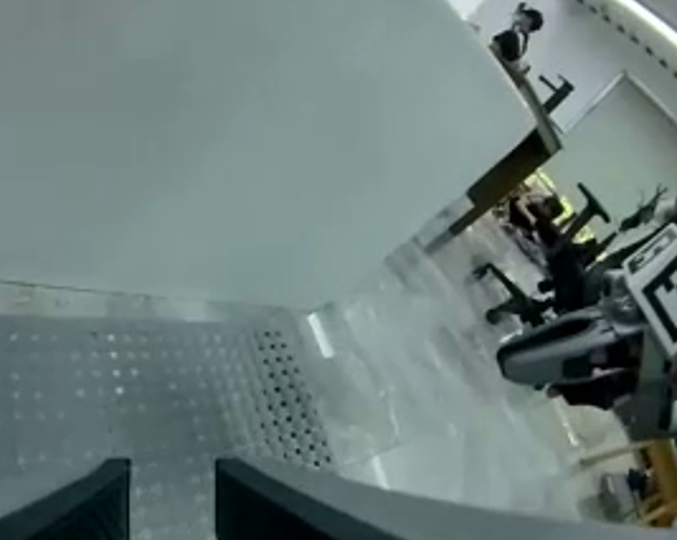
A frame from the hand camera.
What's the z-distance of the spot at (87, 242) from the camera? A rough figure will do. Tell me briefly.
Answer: About 42 centimeters.
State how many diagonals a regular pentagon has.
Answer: A regular pentagon has five diagonals.
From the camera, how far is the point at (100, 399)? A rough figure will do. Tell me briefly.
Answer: I'd say 42 centimeters.
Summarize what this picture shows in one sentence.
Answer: A tilted view from a gripper shows a large pale surface and a grey panel with rows of dots on the left, with a shiny floor, dark equipment and a person in the background on the right.
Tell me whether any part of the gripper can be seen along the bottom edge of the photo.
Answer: Yes, dark gripper fingers are visible at the bottom edge.
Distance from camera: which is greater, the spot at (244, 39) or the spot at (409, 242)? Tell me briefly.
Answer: It's the spot at (409, 242).
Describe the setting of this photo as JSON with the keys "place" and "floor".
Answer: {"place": "indoor room that looks like a lab or workspace", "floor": "pale, shiny floor"}
